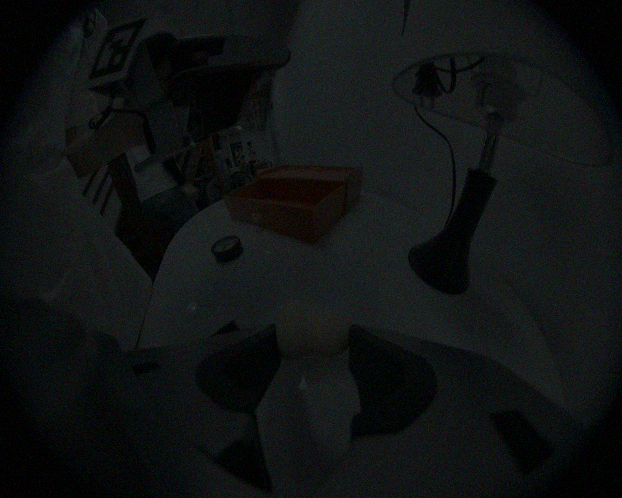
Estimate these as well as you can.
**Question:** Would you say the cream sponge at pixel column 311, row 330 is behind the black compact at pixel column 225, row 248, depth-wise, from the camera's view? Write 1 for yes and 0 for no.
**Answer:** 0

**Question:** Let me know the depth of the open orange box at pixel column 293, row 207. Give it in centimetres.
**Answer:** about 20.4 cm

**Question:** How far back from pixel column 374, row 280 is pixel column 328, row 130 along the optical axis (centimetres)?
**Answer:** about 44.1 cm

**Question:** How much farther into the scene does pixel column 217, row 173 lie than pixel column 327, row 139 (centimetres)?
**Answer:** about 159.6 cm

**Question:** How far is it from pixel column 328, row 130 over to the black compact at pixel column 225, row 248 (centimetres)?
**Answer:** about 75.7 cm

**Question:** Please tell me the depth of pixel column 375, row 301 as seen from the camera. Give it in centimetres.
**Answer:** about 14.7 cm

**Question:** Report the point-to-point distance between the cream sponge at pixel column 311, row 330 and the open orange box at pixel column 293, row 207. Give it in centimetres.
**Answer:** about 16.3 cm

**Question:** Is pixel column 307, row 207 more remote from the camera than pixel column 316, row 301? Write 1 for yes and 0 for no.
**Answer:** 1

